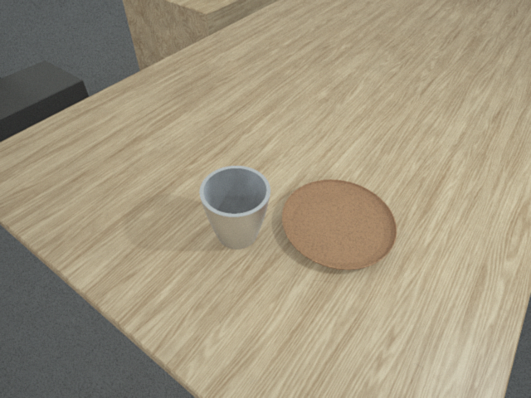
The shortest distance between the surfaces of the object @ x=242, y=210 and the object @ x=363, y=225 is 1.2 inches.
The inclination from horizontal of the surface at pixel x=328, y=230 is 0°.
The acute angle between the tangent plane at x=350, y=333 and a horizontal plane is 0°.
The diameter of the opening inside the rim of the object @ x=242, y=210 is 3.0 inches.
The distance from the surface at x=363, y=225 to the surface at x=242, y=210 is 6.9 inches.
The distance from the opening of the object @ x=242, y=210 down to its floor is 3.4 inches.
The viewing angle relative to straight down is 42°.
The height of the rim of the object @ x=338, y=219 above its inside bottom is 0.4 inches.
